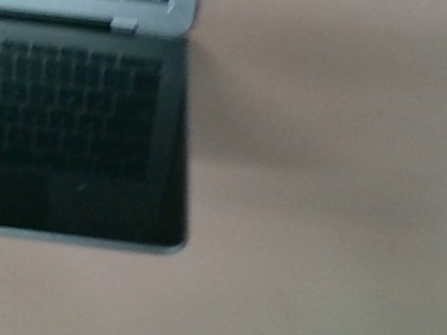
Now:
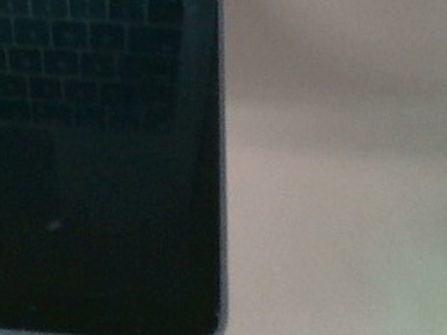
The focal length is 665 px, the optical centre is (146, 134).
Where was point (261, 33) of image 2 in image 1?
[215, 104]
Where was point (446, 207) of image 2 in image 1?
[358, 252]
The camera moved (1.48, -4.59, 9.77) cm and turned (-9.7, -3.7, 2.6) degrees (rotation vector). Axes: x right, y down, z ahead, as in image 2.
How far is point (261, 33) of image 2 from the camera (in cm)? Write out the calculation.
In image 1: (215, 104)
Lens distortion: small
With the camera's turn undone = (215, 104) rotated by (9.7, 3.7, -2.6) degrees = (257, -16)
Disparity in y = -16 - 33 = -49 px
Pixels from centre = -16 - 134 = -150 px
Depth = (focal length · move down - pixels from centre · move ahead) / disparity = (665 · (-4.59) - (-150) · 9.77) / (-49) = (-3052.35 - (-1465.5)) / (-49) = -1586.85 / (-49) = 32.4 cm
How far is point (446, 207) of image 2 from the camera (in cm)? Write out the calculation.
In image 1: (358, 252)
Lens distortion: small
With the camera's turn undone = (358, 252) rotated by (9.7, 3.7, -2.6) degrees = (406, 129)
Disparity in y = 129 - 207 = -78 px
Pixels from centre = 129 - 134 = -5 px
Depth = (focal length · move down - pixels from centre · move ahead) / disparity = (665 · (-4.59) - (-5) · 9.77) / (-78) = (-3052.35 - (-48.85)) / (-78) = -3003.5 / (-78) = 38.5 cm
